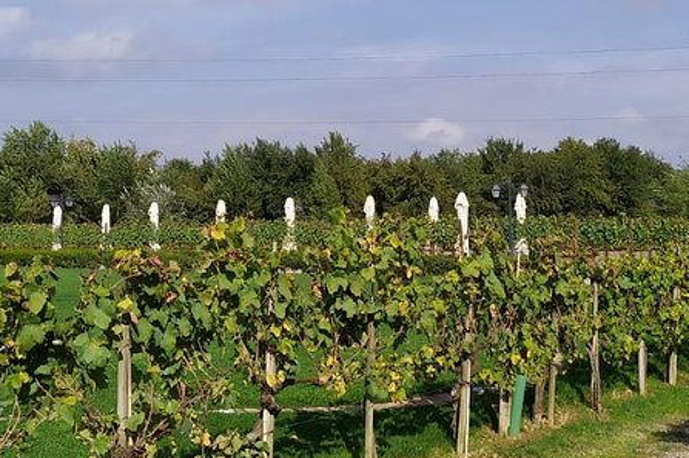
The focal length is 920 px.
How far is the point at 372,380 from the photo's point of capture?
696 centimetres

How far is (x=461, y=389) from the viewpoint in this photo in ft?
26.8

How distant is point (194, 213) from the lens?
50375mm

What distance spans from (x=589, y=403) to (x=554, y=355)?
5.14 ft

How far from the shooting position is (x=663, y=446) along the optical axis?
346 inches

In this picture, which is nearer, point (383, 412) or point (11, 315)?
point (11, 315)

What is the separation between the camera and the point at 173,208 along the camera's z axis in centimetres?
4860

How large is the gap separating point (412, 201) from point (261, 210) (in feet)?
27.7

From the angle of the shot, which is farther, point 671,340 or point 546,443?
point 671,340

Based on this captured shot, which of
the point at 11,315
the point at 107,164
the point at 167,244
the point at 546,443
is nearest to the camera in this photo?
the point at 11,315

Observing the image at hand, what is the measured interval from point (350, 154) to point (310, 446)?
48.5m

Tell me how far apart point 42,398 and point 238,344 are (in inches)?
60.9

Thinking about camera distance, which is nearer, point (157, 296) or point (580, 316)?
point (157, 296)

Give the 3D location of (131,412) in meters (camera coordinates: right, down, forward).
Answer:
(-1.23, 1.06, 5.41)

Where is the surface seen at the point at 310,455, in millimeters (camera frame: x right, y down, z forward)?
(-278, 1865, 7656)

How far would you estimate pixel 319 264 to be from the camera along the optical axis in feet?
23.0

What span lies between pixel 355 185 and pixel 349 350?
43799 millimetres

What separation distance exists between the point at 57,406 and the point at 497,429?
17.5 ft

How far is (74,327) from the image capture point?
498 centimetres

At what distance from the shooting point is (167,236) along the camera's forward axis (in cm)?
3745

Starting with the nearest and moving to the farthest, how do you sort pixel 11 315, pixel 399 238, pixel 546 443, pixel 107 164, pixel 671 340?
pixel 11 315 < pixel 399 238 < pixel 546 443 < pixel 671 340 < pixel 107 164

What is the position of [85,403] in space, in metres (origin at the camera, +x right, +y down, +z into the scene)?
(-1.41, 0.95, 5.08)

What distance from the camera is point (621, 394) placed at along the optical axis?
1117cm
